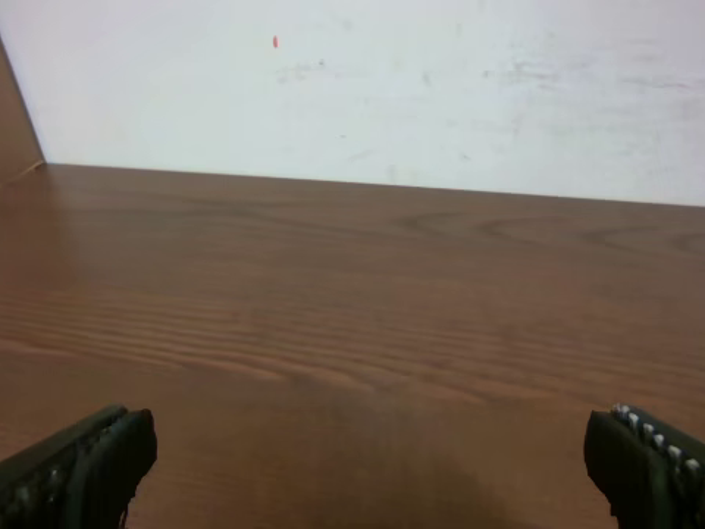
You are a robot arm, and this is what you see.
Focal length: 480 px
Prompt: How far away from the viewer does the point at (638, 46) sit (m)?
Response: 0.491 m.

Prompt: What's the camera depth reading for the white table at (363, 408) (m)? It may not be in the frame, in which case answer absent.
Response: absent

